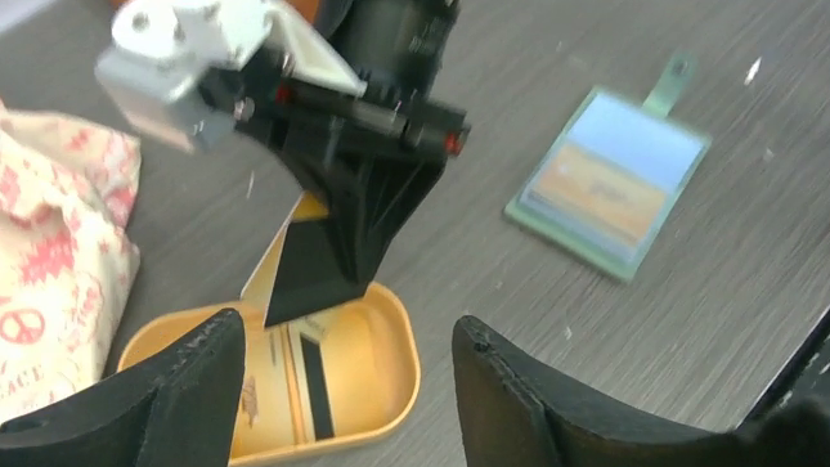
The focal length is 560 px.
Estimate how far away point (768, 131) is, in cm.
45.4
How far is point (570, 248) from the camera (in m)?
0.410
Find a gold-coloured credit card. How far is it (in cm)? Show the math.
Location: (581, 184)
Opposite edges: (546, 165), (654, 222)
Apparent span = sqrt((654 - 546)^2 + (222 - 165)^2) = 122 px
Real span ≈ 8.8 cm
Depth = focal length * real span / apparent span = 560 * 8.8 / 122 = 40.4 cm
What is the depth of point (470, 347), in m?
0.119
